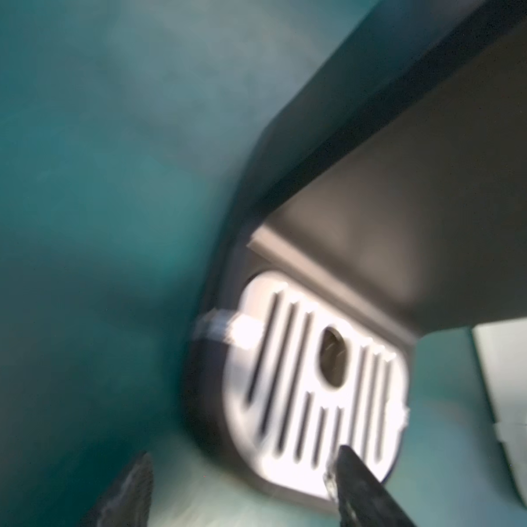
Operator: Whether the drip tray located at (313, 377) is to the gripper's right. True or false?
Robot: true
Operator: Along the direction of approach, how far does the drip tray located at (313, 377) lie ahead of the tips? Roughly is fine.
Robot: 0.03m
